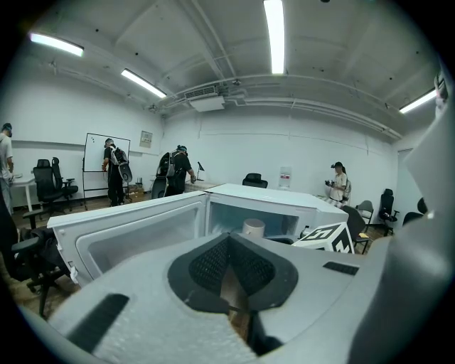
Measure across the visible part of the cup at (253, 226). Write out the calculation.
True size ≈ 7.5 cm
Opposite edges: (243, 225), (264, 229)
Size in the image = √((264 − 243)² + (229 − 225)²) = 21 px
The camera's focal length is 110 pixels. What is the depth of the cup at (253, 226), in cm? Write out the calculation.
Distance from the camera = focal length × true size ÷ size in the image = 110 × 7.5 ÷ 21 = 39.3 cm
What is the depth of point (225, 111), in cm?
289.8
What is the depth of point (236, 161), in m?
2.844
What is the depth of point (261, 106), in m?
2.559
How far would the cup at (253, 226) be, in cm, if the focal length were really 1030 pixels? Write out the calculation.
Distance from the camera = focal length × true size ÷ size in the image = 1030 × 7.5 ÷ 21 = 367.9 cm
